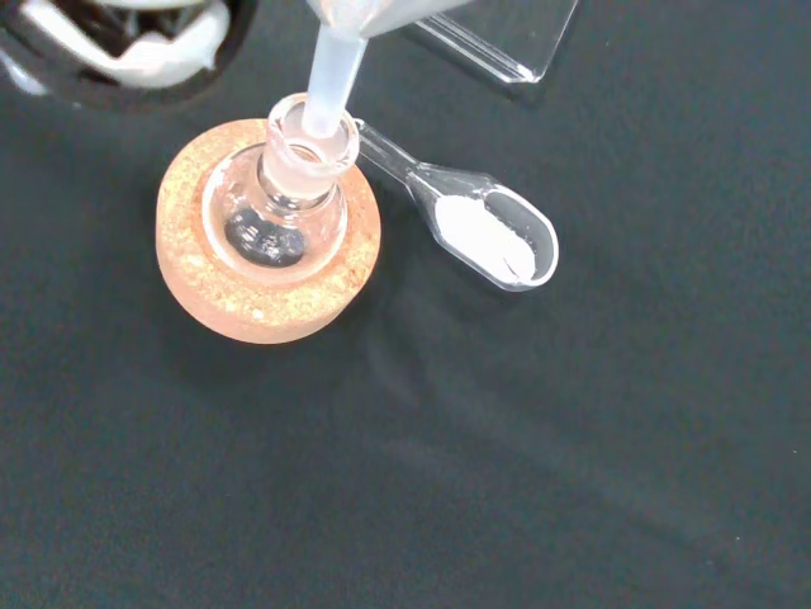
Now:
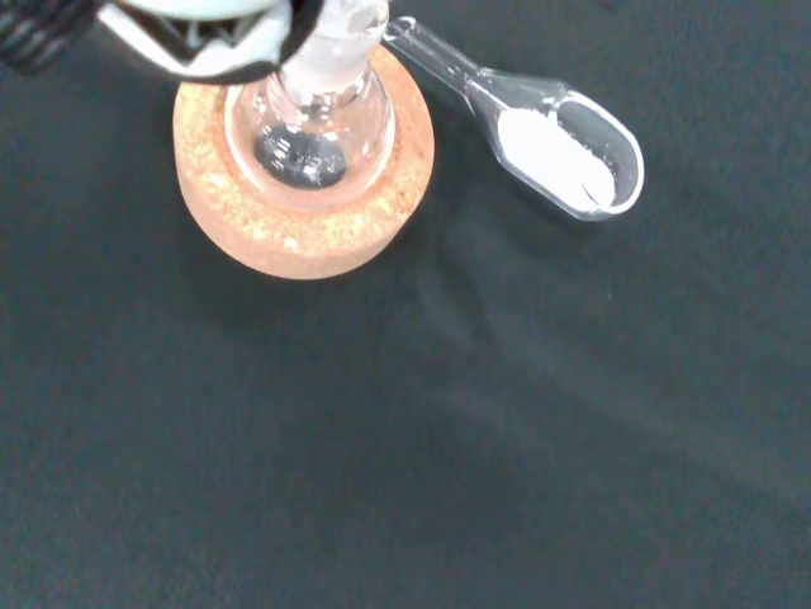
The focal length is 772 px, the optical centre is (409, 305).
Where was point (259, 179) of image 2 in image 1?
[230, 259]
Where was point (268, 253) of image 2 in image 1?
[237, 322]
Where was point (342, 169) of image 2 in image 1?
[302, 251]
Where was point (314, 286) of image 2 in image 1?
[276, 349]
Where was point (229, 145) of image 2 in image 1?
[205, 230]
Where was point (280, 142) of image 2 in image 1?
[250, 229]
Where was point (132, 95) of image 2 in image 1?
[116, 184]
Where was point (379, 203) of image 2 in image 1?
[334, 279]
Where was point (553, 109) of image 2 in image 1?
[481, 198]
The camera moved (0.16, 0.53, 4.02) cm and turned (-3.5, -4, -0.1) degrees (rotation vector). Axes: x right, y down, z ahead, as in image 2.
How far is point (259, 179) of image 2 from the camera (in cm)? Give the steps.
Same point in image 1: (230, 259)
Lens distortion: small
Corrected for the turn = (230, 259) rotated by (3.5, 4, 0.1) degrees = (285, 212)
Shift in y = 212 - 179 = 33 px
Pixels from centre = 212 - 305 = -93 px
Depth = (focal length * move down - pixels from centre * move ahead) / shift = (772 * 0.53 - (-93) * 4.02) / 33 = (409.16 - (-373.86)) / 33 = 783.02 / 33 = 23.7 cm
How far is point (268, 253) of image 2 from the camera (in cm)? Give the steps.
Same point in image 1: (237, 322)
Lens distortion: small
Corrected for the turn = (237, 322) rotated by (3.5, 4, 0.1) degrees = (293, 275)
Shift in x = 293 - 268 = 25 px
Pixels from centre = 293 - 409 = -116 px
Depth = (focal length * move right - pixels from centre * move ahead) / shift = (772 * 0.16 - (-116) * 4.02) / 25 = (123.52 - (-466.32)) / 25 = 589.84 / 25 = 23.6 cm
